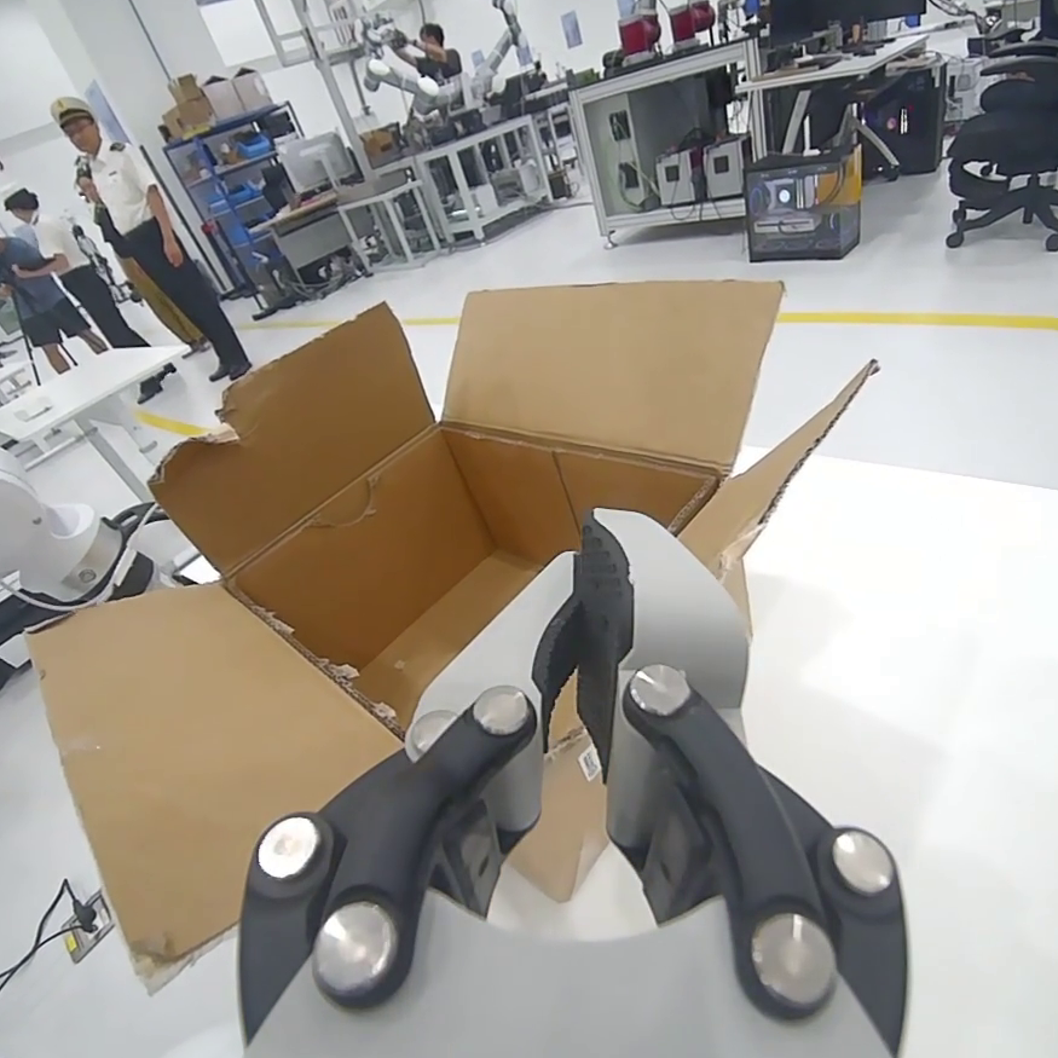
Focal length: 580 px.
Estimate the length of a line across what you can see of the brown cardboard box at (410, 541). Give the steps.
Real span ≈ 43.2 cm
Opposite edges: (63, 763), (778, 307)
Apparent span = √((778 − 63)² + (763 − 307)²) = 848 px
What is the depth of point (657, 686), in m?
0.088
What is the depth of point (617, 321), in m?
0.412
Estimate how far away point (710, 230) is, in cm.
337.9
